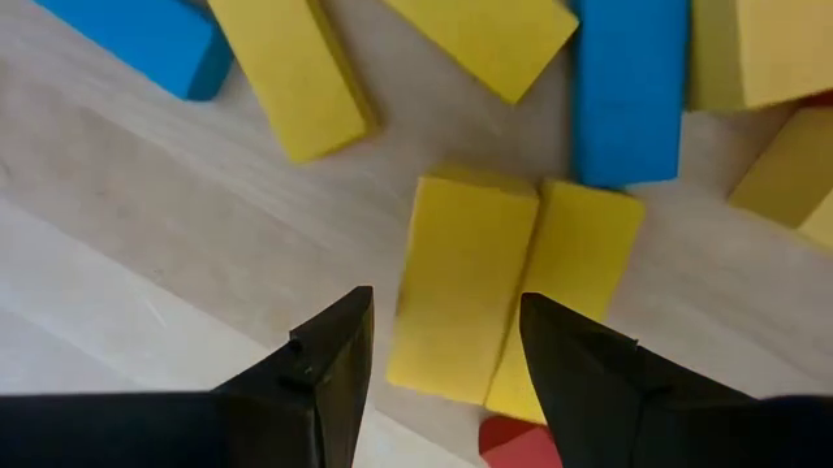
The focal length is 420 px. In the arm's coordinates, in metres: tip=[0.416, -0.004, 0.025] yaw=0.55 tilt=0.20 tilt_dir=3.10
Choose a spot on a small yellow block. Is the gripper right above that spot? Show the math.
Small yellow block: at (473, 220)
Spot straight below the gripper: (458, 312)
Offset right in the picture ~ 0.003 m
Offset up in the picture ~ 0.025 m
Picture right, in the arm's axes = (cos(yaw), sin(yaw)) = (cos(0.55), sin(0.55)) = (0.853, 0.523)
Picture up, in the arm's axes = (-sin(yaw), cos(yaw)) = (-0.523, 0.853)
Move = offset right * picture right + offset up * picture up = 0.003 * (0.853, 0.523) + 0.025 * (-0.523, 0.853) = (-0.011, 0.023) m
Target = tip + move = (0.416, -0.004) + (-0.011, 0.023) = (0.405, 0.019) m
Distance to move = sqrt((-0.011)**2 + 0.023**2) = 0.025 m
Lined up (within 0.02 m)? 0.025 >= 0.02, so no
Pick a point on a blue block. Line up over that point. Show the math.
Blue block: at (631, 40)
Spot straight below the gripper: (458, 312)
Offset right in the picture ~ 0.040 m
Offset up in the picture ~ 0.067 m
Picture right, in the arm's axes = (cos(yaw), sin(yaw)) = (cos(0.55), sin(0.55)) = (0.853, 0.523)
Picture up, in the arm's axes = (-sin(yaw), cos(yaw)) = (-0.523, 0.853)
Move = offset right * picture right + offset up * picture up = 0.040 * (0.853, 0.523) + 0.067 * (-0.523, 0.853) = (-0.001, 0.078) m
Target = tip + move = (0.416, -0.004) + (-0.001, 0.078) = (0.415, 0.074) m
Distance to move = sqrt((-0.001)**2 + 0.078**2) = 0.078 m
Lined up already (within 0.02 m)? 0.078 >= 0.02, so no
